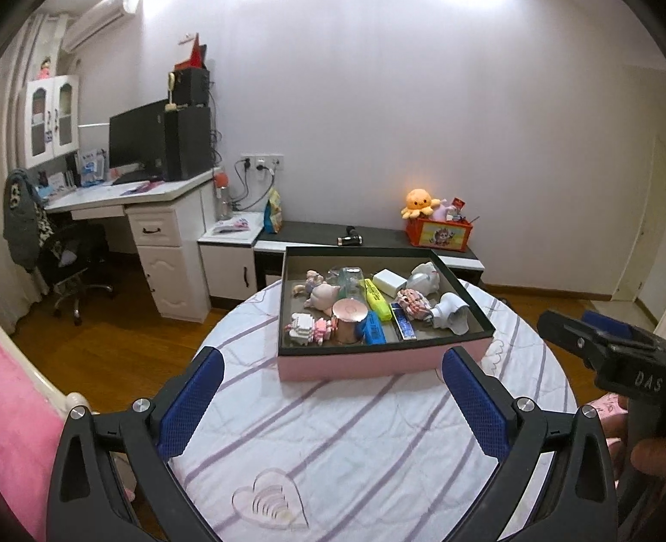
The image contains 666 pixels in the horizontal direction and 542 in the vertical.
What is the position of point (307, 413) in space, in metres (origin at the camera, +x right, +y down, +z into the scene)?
(-0.027, 0.153, 0.254)

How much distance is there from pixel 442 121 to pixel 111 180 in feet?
7.13

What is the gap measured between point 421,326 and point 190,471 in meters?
0.36

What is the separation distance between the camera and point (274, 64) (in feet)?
3.52

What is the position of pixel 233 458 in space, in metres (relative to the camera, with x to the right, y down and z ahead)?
(-0.096, 0.182, 0.196)

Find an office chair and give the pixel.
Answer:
[66, 264]

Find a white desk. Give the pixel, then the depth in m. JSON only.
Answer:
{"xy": [135, 200], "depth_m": 0.922}

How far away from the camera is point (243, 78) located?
111.2 cm

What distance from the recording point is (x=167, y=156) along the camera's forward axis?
101.2 centimetres

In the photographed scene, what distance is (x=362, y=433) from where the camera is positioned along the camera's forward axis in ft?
0.78

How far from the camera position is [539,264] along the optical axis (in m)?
1.59

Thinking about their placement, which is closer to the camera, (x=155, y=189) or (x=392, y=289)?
(x=392, y=289)

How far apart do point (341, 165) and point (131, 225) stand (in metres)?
1.14

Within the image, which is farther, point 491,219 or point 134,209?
point 491,219

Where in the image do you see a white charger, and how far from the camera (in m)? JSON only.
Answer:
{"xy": [389, 280], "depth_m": 0.443}

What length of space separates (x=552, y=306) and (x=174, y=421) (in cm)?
244.0

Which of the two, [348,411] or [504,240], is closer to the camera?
[348,411]

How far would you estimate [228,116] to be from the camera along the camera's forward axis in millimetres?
1224

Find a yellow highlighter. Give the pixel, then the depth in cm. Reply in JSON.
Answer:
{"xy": [377, 299], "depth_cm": 40.9}

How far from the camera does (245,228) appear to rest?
1.29 metres

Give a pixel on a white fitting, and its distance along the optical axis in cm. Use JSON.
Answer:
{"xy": [452, 312], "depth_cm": 34.7}

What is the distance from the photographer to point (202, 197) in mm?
1193

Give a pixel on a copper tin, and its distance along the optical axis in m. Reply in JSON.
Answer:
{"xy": [349, 320], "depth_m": 0.312}
